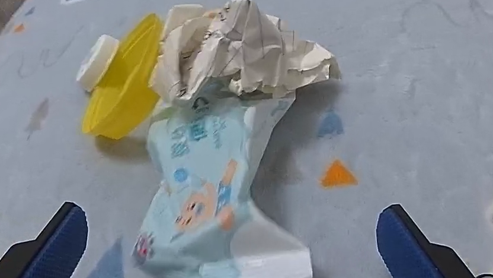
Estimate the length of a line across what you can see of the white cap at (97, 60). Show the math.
Actual span ≈ 3.8 cm
Edge pixels: (81, 86), (113, 37)
Apparent span = sqrt((113 - 81)^2 + (86 - 37)^2) = 59 px
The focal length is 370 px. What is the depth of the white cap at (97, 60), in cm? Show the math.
Depth = focal length * actual span / apparent span = 370 * 3.8 / 59 = 23.8 cm
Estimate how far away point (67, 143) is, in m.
0.215
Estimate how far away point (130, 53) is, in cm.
22.6
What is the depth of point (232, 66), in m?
0.144
